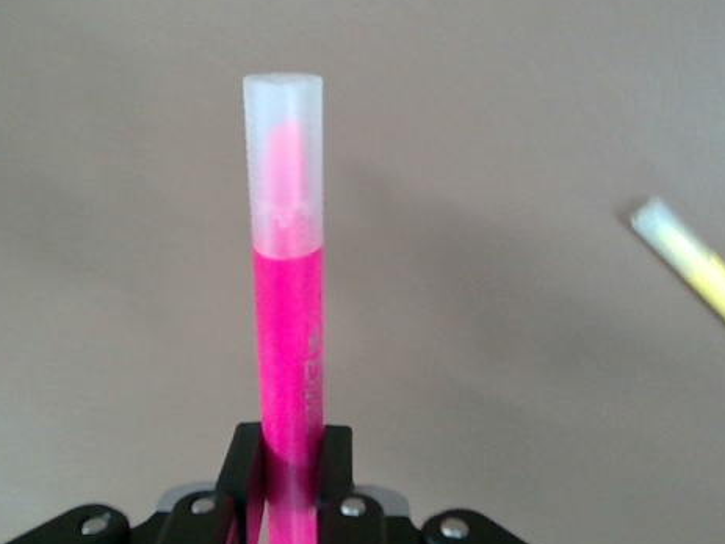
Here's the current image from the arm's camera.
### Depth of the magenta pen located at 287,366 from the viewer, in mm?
approximately 137 millimeters

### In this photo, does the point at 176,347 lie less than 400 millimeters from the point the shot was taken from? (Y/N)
Y

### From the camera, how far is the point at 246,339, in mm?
approximately 301 millimeters

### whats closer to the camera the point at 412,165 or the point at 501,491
the point at 412,165

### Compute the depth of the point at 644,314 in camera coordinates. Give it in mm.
approximately 292 millimeters

